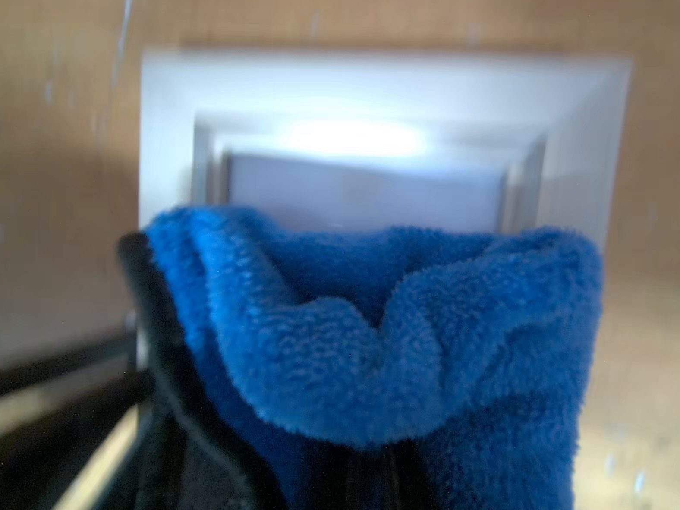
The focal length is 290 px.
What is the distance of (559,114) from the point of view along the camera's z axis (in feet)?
0.295

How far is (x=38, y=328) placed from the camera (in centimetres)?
13.9

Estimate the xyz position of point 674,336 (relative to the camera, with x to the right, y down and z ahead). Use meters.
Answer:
(0.111, 0.025, 0.090)

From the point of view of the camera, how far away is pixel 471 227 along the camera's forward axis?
0.098m

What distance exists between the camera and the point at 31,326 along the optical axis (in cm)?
14.0

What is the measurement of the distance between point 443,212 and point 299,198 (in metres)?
0.052

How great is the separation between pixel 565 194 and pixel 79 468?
0.153 m

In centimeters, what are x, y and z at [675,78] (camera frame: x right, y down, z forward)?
(10.4, -5.1, 8.4)

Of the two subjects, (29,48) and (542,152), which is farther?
(29,48)

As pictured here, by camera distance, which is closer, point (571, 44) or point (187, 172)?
point (571, 44)

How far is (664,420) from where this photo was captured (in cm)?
9.3

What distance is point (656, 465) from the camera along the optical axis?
0.095 metres

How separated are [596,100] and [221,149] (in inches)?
5.07

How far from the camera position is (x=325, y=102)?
10.3cm

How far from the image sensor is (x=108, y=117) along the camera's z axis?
0.403ft

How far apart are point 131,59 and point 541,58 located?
0.494ft

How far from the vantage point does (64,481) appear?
0.069m

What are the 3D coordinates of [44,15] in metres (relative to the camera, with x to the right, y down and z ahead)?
(-0.121, -0.092, 0.125)

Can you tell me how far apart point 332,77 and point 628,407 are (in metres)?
0.148

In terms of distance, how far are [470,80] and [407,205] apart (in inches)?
1.68
